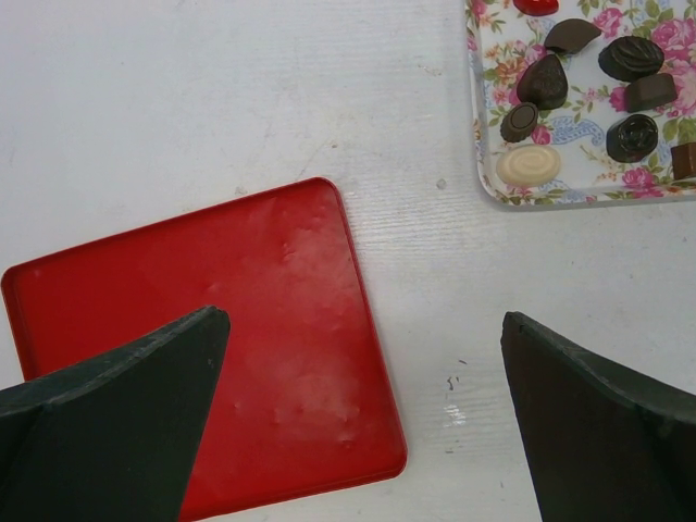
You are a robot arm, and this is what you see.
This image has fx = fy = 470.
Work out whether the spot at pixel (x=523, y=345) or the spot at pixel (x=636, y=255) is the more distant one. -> the spot at pixel (x=636, y=255)
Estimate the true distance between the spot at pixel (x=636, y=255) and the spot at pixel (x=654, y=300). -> 3.1cm
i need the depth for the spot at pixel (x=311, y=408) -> 31.5cm
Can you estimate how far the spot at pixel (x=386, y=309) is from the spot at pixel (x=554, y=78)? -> 17.7cm
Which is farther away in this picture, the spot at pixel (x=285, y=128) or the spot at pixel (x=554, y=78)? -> the spot at pixel (x=285, y=128)
